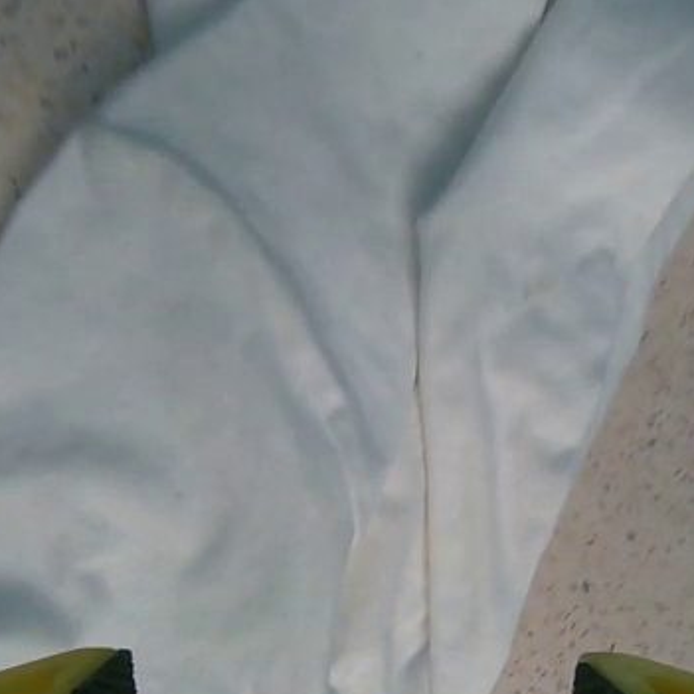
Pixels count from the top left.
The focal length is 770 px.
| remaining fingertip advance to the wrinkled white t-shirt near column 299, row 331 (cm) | 13.4 |
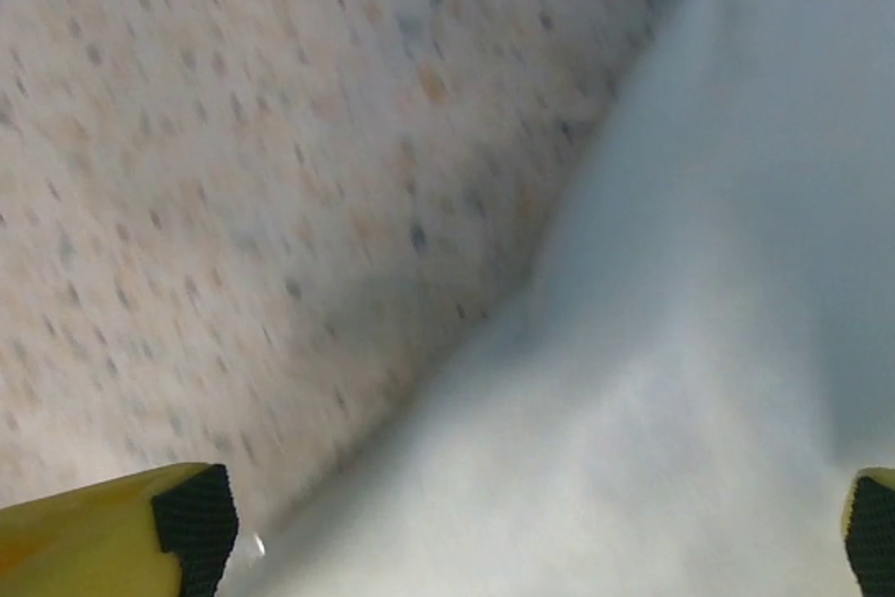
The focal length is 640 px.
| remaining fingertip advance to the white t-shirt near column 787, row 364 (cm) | 3.4 |
